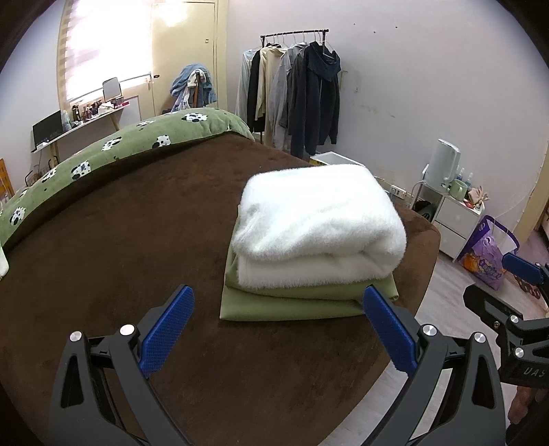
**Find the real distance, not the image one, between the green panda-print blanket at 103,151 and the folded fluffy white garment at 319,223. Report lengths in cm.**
91.2 centimeters.

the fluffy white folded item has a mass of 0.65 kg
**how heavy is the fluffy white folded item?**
0.65 kg

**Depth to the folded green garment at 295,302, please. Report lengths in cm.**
28.8 centimeters.

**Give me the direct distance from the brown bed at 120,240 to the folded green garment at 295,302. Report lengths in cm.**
44.4 centimeters.

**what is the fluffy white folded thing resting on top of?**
folded green fabric

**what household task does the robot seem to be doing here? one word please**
folding

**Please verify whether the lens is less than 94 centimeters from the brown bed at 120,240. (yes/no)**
Yes.

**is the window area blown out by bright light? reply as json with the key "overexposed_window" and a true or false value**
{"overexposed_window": true}

